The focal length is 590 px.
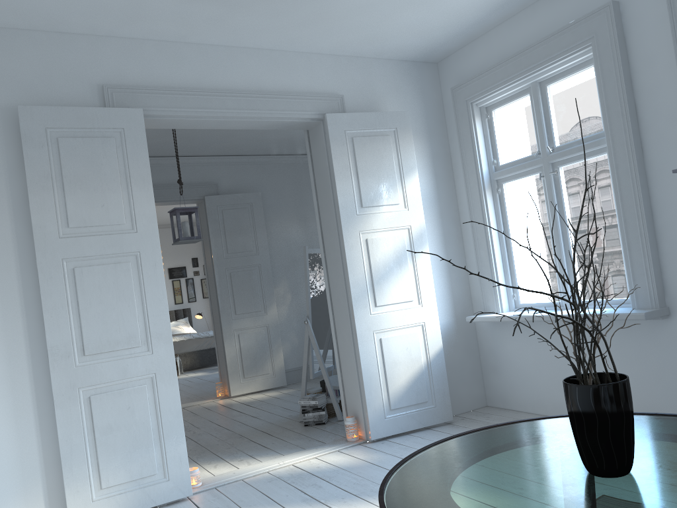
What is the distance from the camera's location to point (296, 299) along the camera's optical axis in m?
7.31

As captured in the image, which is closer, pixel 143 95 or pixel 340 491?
pixel 340 491

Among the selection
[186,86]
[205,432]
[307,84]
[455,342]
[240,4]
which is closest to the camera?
[240,4]

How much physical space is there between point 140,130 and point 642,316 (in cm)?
308

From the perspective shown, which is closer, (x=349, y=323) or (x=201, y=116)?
(x=201, y=116)

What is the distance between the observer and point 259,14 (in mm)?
3535

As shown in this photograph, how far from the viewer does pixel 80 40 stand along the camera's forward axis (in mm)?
3466

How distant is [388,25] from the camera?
3.95 meters

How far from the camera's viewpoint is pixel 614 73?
134 inches

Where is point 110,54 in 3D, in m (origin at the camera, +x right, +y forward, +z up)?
(-1.38, 3.54, 1.27)

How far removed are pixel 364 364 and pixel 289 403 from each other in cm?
205

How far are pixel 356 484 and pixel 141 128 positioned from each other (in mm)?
2435

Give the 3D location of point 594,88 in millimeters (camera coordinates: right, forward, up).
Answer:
(1606, 3683, 1108)

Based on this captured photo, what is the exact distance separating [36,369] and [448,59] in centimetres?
367

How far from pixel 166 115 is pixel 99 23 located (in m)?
0.62

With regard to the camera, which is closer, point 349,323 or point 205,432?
point 349,323

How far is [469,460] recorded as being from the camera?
195cm

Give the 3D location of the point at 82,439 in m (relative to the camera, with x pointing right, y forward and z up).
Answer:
(-1.40, 3.21, -0.96)

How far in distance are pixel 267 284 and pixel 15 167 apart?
12.9 feet

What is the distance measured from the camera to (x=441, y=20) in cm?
398

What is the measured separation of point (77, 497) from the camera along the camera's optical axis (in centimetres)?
317

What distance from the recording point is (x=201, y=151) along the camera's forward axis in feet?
21.6

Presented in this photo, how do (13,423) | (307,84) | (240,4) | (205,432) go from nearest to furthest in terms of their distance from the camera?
(13,423), (240,4), (307,84), (205,432)
